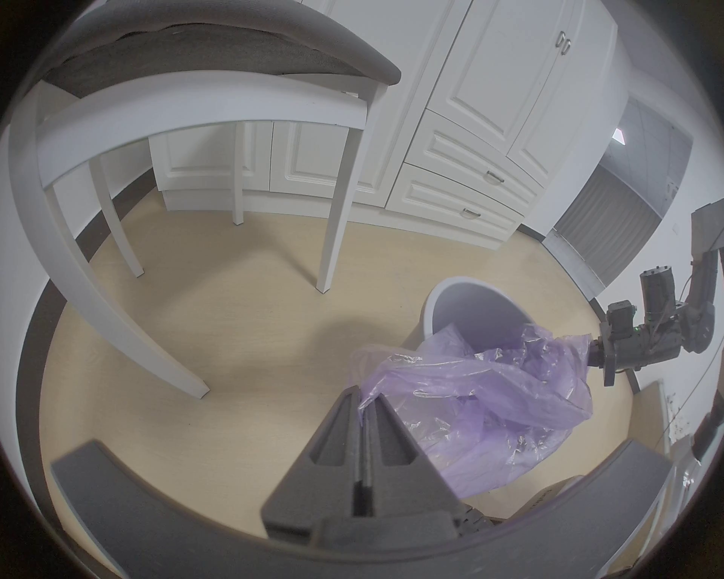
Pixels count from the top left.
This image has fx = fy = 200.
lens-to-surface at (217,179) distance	47 cm
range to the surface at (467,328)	29 cm
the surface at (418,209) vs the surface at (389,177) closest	The surface at (389,177)
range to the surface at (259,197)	56 cm
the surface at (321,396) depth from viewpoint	32 cm
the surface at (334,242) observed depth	36 cm
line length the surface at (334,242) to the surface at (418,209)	50 cm
